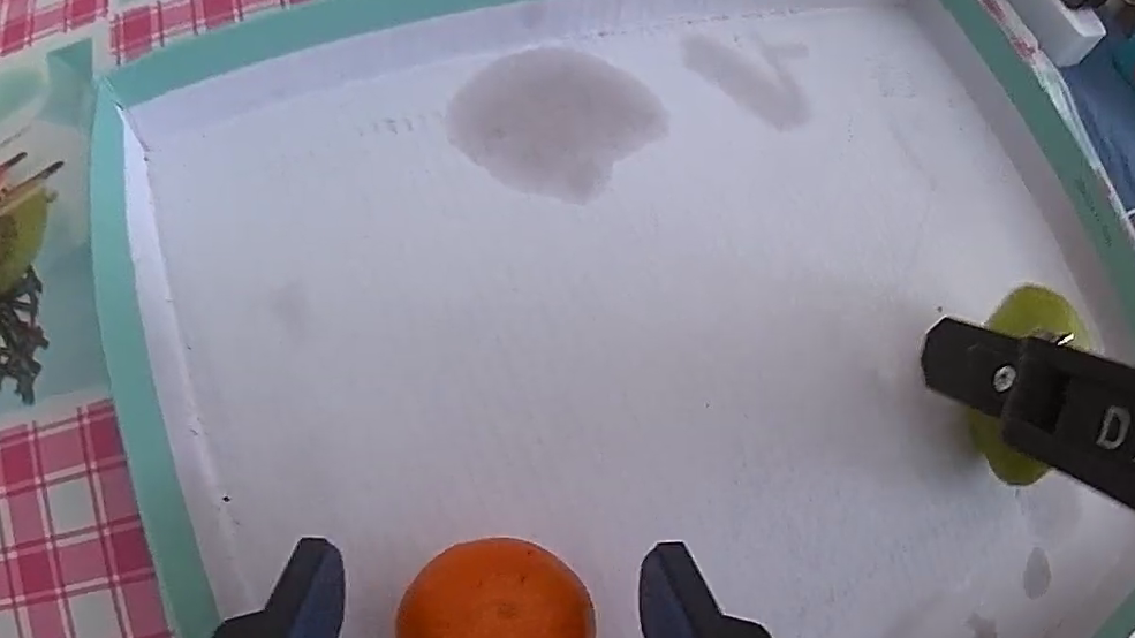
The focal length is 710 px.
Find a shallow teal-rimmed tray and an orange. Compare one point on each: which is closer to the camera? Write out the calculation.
Shallow teal-rimmed tray: pixel (589, 273), depth ≈ 16.9 cm
Orange: pixel (497, 632), depth ≈ 11.3 cm
Comparison: 11.3 < 16.9
Closer: orange
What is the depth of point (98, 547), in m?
0.139
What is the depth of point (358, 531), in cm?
14.4
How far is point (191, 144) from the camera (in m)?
0.169
